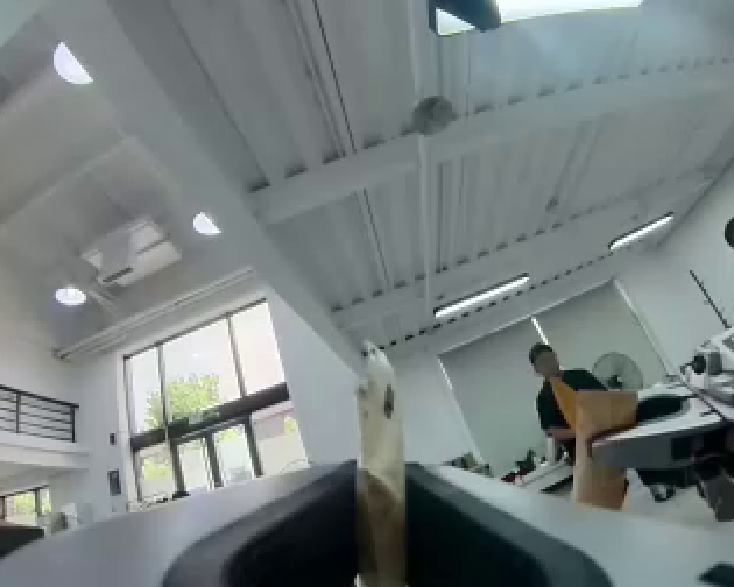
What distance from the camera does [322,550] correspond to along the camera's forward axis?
0.077 metres

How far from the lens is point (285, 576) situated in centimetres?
6.6

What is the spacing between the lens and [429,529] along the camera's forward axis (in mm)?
79

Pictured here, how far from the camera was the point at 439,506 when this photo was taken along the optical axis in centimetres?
7.6

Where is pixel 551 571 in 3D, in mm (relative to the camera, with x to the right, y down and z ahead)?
(32, 49, 48)

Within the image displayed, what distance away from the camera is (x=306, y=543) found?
0.072 metres

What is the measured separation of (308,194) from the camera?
203.3 centimetres

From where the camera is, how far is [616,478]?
197mm

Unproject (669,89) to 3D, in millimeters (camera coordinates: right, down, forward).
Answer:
(2258, -1534, 1910)

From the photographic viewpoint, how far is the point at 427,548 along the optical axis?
0.079 meters

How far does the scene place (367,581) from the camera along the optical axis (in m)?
0.084

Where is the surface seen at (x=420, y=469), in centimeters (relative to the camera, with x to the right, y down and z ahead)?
(1.5, 4.8, 9.0)
